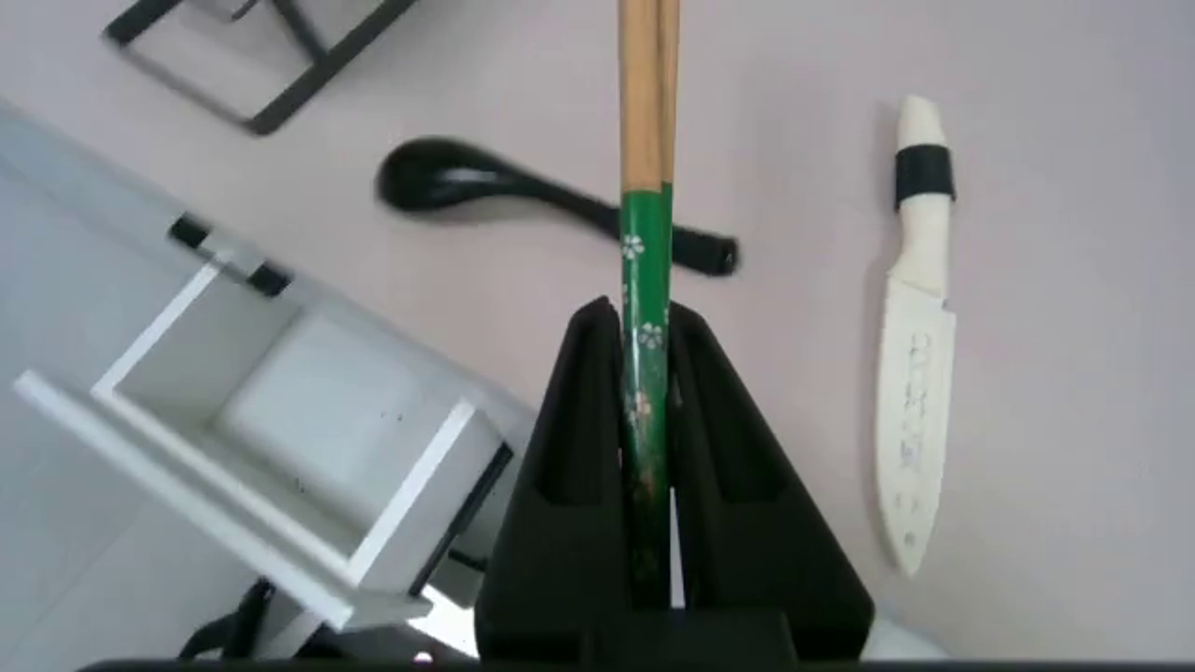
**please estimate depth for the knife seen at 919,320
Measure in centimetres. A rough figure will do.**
21 centimetres

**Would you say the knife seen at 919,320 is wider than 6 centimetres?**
no

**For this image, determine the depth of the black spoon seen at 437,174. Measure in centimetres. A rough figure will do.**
24 centimetres

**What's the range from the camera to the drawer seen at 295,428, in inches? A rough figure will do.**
26 inches

